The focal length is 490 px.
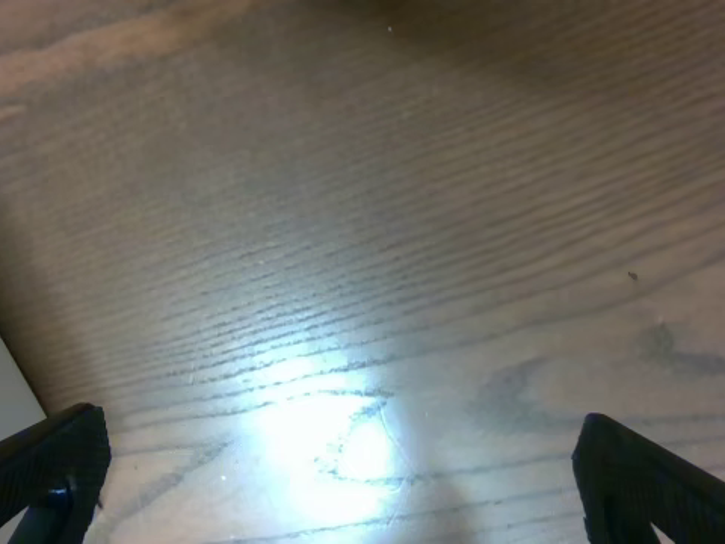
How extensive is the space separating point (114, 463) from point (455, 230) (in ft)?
0.695

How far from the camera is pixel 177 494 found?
0.255 metres

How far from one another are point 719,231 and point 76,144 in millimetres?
287

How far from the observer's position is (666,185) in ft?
0.712

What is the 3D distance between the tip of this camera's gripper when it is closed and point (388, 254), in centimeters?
13.7

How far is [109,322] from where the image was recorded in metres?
0.231

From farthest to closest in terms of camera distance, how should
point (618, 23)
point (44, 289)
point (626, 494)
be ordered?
point (44, 289), point (618, 23), point (626, 494)

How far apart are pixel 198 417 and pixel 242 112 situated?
150mm

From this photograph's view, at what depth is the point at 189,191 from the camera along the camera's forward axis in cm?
21.6

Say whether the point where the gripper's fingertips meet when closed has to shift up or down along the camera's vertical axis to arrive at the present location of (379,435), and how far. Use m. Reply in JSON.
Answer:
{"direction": "down", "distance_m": 0.048}

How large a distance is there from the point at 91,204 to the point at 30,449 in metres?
0.174

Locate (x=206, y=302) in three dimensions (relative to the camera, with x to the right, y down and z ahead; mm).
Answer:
(-74, 15, 229)

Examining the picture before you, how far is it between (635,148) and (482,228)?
0.071m

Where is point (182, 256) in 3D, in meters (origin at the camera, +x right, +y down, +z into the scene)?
(-0.084, -0.007, 0.223)

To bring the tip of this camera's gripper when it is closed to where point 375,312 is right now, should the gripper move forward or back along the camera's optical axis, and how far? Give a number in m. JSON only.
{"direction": "forward", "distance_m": 0.136}

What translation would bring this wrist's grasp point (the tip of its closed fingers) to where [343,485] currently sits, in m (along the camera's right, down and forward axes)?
(-0.004, 0.077, 0.159)

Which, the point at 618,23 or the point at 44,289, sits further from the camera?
the point at 44,289

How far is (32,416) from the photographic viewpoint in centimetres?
23.0

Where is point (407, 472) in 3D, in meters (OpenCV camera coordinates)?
(0.022, 0.102, 0.252)

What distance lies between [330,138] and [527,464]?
0.614 ft

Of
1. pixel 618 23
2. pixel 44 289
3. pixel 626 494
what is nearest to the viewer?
pixel 626 494

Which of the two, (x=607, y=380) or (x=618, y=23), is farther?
(x=607, y=380)

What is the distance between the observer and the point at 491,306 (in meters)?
0.230

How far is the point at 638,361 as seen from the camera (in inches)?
9.35

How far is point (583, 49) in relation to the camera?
203mm

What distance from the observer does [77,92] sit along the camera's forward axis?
0.204 meters

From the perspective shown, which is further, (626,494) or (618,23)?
(618,23)
